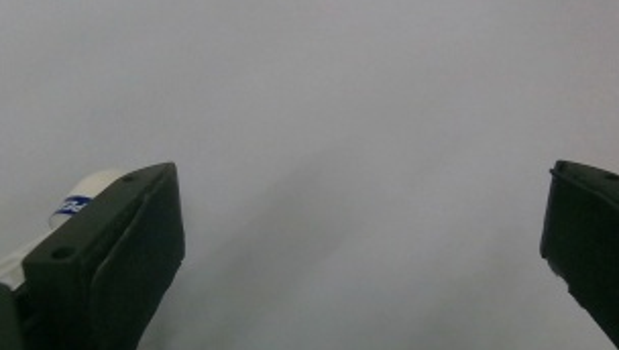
Of the point at (x=220, y=269) and the point at (x=145, y=25), which sits deeper in the scene?
Answer: The point at (x=145, y=25) is deeper.
Of the point at (x=90, y=157) and the point at (x=581, y=96), which sits deeper in the scene?
Answer: The point at (x=581, y=96) is deeper.
What distance is there between the point at (x=145, y=25) and the point at (x=90, y=157) in meters?
Answer: Roughly 0.057 meters in a straight line.
How far back from the lens is the point at (x=542, y=186) in meters?
Answer: Somewhere near 0.167 meters.
Estimate how far from the lens the point at (x=334, y=135) is. I need it in meters.
Answer: The point at (x=334, y=135) sits about 0.164 meters away.
I need to know if the point at (x=379, y=119) is closer than 0.1 meters to the camera. Reply YES or NO.
Answer: NO
What is the direct line distance between the point at (x=379, y=119) and the point at (x=542, y=186) in meters?
Answer: Just about 0.067 meters.
Let me check the distance from the point at (x=220, y=269) to the point at (x=581, y=96). I need it in meters.
Answer: Best guess: 0.163 meters.
